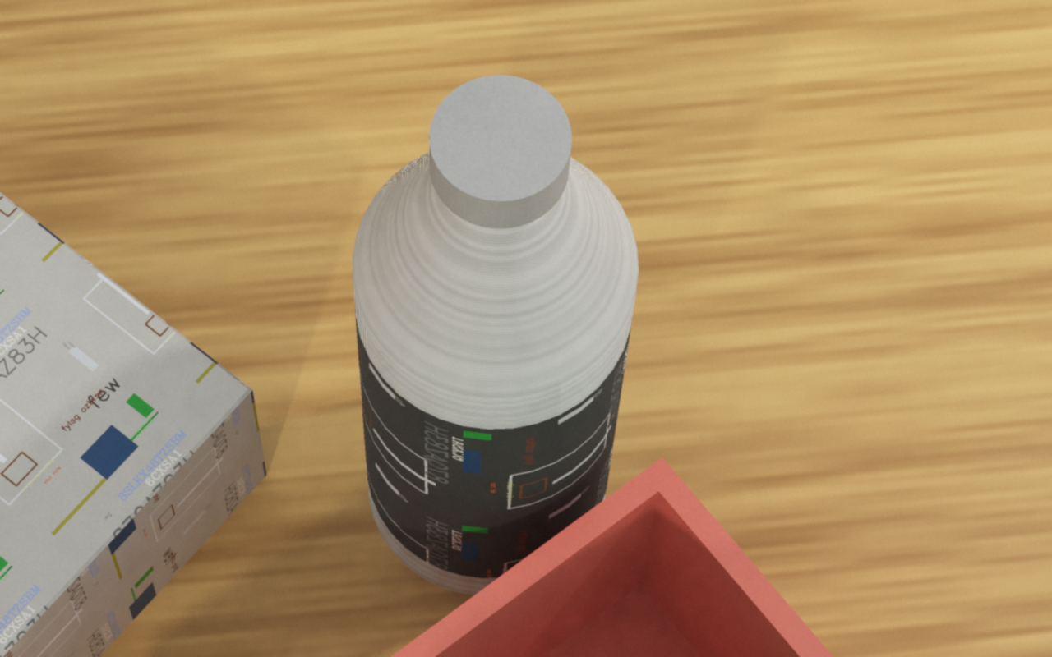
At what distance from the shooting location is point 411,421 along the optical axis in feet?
2.136

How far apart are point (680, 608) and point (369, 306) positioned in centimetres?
15.2

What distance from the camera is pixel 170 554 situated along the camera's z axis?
73.4 centimetres

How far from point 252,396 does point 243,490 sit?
0.170ft

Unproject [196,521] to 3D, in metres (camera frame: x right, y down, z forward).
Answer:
(-0.088, 0.051, 0.734)

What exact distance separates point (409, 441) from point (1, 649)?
114 millimetres

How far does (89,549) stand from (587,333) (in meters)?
0.150

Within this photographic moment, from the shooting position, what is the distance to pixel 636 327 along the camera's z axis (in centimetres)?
78.4

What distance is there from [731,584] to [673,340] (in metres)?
0.120

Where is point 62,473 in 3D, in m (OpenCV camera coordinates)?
(-0.117, 0.037, 0.694)

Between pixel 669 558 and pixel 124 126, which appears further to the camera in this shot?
pixel 124 126

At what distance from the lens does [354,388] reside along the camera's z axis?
774 millimetres

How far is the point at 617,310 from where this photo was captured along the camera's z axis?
62.5 cm

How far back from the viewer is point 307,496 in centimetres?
76.0

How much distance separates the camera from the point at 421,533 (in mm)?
718

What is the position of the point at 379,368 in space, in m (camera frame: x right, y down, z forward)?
(-0.034, 0.009, 0.641)

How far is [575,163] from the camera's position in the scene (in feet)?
2.070

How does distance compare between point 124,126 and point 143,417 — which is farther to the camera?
point 124,126

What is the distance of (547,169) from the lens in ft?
1.885
